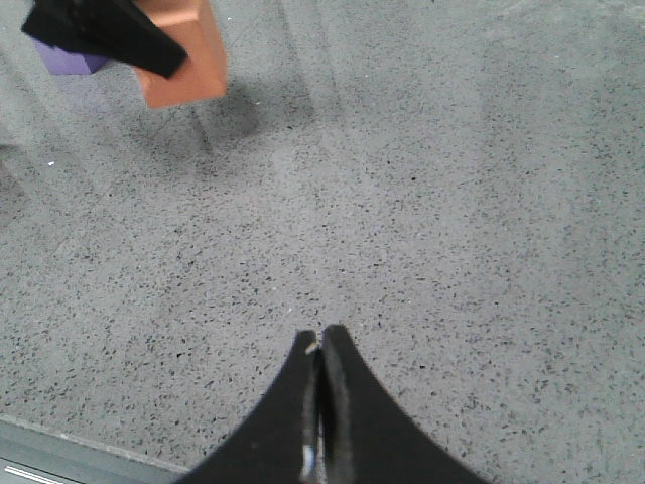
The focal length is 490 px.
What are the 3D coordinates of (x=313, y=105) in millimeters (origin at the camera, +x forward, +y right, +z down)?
(437, -5, -110)

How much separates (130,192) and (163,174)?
0.029m

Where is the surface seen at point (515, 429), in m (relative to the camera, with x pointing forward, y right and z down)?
(0.218, 0.085, 0.086)

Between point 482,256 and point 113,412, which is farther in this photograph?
point 482,256

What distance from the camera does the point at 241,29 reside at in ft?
1.911

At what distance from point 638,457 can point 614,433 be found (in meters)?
0.012

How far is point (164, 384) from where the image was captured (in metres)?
0.262

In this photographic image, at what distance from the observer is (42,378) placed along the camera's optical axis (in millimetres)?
277

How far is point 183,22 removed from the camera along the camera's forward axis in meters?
0.333

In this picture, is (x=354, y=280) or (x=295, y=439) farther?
(x=354, y=280)

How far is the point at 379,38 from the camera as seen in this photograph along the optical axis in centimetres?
50.9

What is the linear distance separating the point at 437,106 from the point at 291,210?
0.157 metres

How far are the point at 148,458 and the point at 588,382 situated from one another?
0.674 ft

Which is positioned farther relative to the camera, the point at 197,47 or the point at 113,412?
the point at 197,47

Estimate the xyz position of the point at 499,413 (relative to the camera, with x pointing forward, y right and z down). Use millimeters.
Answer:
(223, 80, 82)

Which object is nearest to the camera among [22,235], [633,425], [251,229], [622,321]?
[633,425]

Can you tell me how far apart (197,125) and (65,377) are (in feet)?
0.801

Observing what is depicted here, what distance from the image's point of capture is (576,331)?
0.246 meters

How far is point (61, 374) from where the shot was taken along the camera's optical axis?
0.277 metres

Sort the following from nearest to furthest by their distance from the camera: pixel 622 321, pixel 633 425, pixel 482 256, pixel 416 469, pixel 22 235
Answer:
pixel 416 469 → pixel 633 425 → pixel 622 321 → pixel 482 256 → pixel 22 235

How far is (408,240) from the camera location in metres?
0.306

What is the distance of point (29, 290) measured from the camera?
0.328 metres

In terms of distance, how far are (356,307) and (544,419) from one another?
0.345ft
